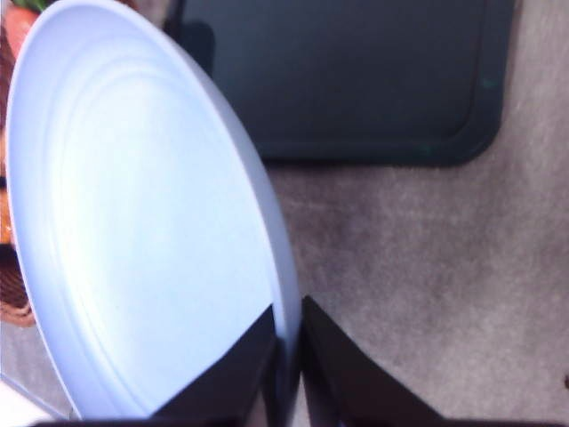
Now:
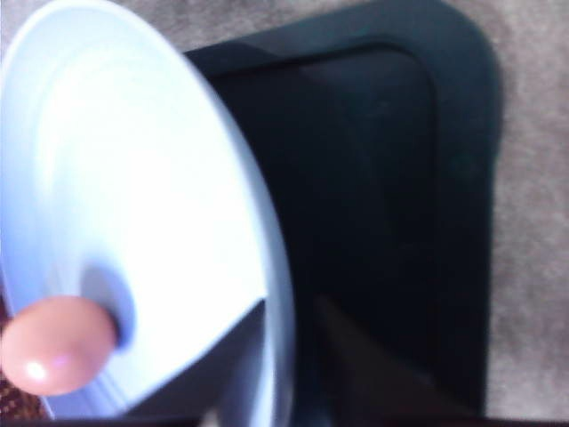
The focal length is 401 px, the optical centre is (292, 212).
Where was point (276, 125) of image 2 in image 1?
out of view
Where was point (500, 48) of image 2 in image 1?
out of view
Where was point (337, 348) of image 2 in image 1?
on the gripper
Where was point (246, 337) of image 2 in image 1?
on the gripper
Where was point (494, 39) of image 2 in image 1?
out of view
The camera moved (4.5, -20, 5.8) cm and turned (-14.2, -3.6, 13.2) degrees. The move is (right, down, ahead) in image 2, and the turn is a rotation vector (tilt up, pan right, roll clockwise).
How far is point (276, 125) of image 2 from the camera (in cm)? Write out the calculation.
Same point in image 1: out of view, so can't triangulate
Estimated depth ≈ 12.3 cm
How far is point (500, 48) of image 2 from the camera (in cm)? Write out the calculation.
Same point in image 1: out of view, so can't triangulate
Estimated depth ≈ 8.9 cm
